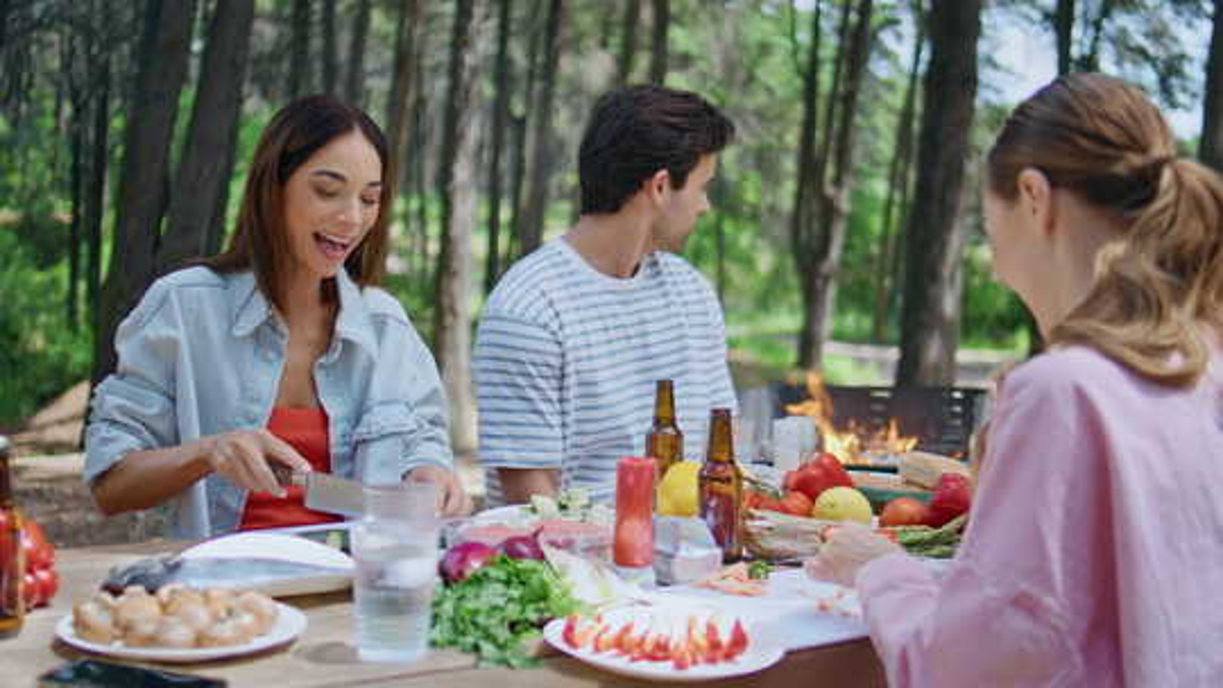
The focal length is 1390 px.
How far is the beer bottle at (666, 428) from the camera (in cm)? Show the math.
Edges: (664, 379), (661, 476)
Actual size ≈ 22.1 cm
Apparent size = sqrt((664 - 661)^2 + (476 - 379)^2) = 97 px
Distance from the camera = focal length * actual size / apparent size = 1390 * 22.1 / 97 = 316.7 cm
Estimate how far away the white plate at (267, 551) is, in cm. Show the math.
Edges: (182, 551), (354, 564)
Actual size ≈ 32.2 cm
Apparent size = sqrt((354 - 182)^2 + (564 - 551)^2) = 172 px
Distance from the camera = focal length * actual size / apparent size = 1390 * 32.2 / 172 = 260.2 cm
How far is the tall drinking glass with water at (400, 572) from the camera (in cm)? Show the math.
Edges: (396, 484), (394, 662)
Actual size ≈ 26.9 cm
Apparent size = sqrt((396 - 394)^2 + (662 - 484)^2) = 178 px
Distance from the camera = focal length * actual size / apparent size = 1390 * 26.9 / 178 = 210.1 cm
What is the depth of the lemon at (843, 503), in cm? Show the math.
Edges: (813, 506), (873, 511)
Actual size ≈ 13.5 cm
Apparent size = sqrt((873 - 813)^2 + (511 - 506)^2) = 60 px
Distance from the camera = focal length * actual size / apparent size = 1390 * 13.5 / 60 = 312.8 cm
